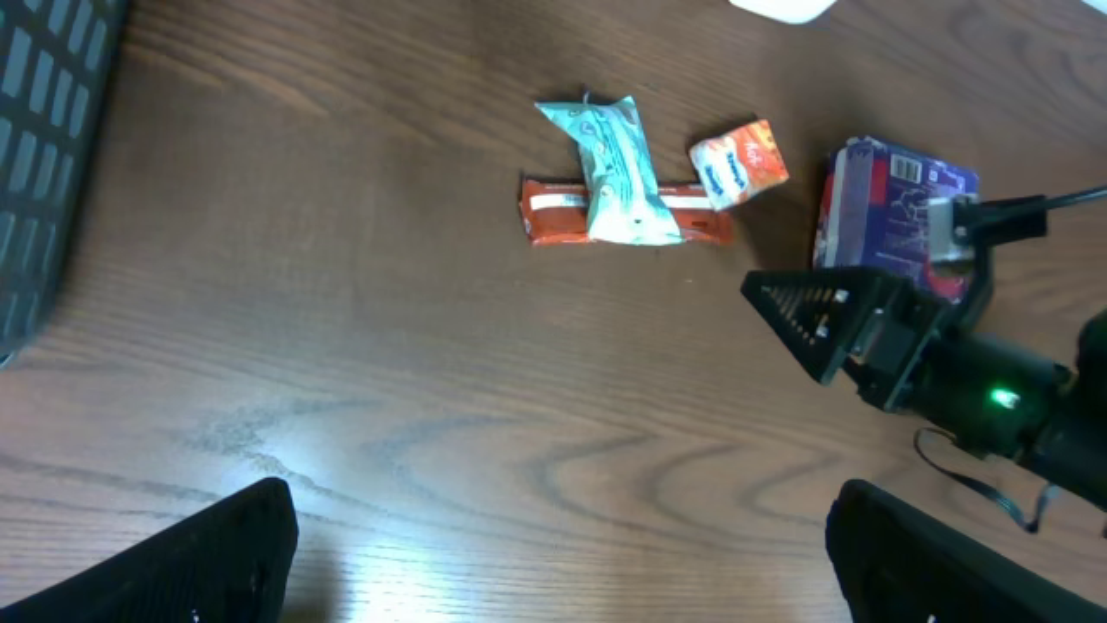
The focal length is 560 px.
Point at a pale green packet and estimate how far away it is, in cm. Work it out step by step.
Location: (632, 218)
Opposite edges: (585, 102), (635, 244)
Apparent size = sqrt((635 - 585)^2 + (244 - 102)^2) = 151 px
True size: about 10.6 cm
Distance = focal length * true size / apparent size = 560 * 10.6 / 151 = 39.3 cm
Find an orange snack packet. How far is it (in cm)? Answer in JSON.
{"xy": [556, 201], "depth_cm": 40.3}
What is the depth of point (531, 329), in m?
0.419
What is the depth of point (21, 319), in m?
0.295
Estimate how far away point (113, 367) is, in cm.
33.5
